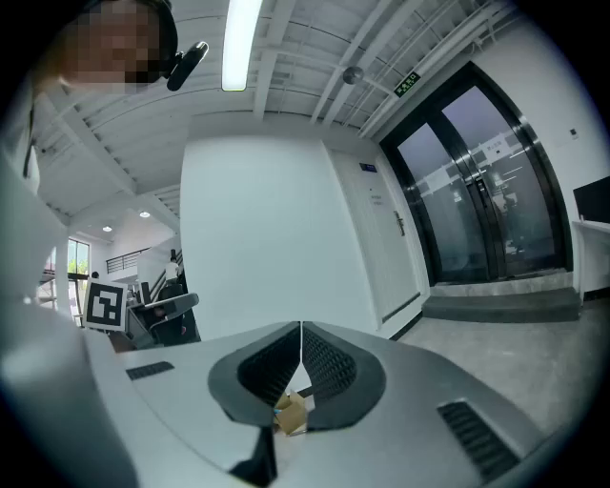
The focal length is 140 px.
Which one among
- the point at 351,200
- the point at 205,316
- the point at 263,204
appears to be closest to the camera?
the point at 205,316

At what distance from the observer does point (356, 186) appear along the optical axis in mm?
1544

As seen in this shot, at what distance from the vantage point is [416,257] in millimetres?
1689

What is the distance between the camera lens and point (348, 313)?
3.855 ft

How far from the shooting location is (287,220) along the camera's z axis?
3.733 feet

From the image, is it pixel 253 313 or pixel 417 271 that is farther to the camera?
pixel 417 271

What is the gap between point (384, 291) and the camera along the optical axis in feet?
4.627

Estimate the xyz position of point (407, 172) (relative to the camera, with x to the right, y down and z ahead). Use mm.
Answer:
(1552, -1116, 1772)

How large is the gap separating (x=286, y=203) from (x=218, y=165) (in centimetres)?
67.8

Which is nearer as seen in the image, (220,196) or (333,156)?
(220,196)

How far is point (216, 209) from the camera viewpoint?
963 mm

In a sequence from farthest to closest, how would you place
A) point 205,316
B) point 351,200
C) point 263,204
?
point 351,200 → point 263,204 → point 205,316

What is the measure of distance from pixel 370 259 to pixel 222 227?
1378mm

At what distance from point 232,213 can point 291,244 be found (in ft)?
1.679

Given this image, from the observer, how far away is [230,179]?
40.69 inches

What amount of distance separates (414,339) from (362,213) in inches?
63.48

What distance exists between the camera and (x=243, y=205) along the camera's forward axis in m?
1.039

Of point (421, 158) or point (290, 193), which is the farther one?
point (421, 158)

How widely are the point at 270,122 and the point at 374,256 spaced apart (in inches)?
73.09

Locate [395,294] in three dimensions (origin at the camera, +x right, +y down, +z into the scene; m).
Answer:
(1.042, 0.574, 1.462)

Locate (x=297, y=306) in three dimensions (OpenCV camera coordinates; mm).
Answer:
(-55, 462, 1040)

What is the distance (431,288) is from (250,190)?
261.4 centimetres

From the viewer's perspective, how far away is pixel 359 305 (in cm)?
122.8
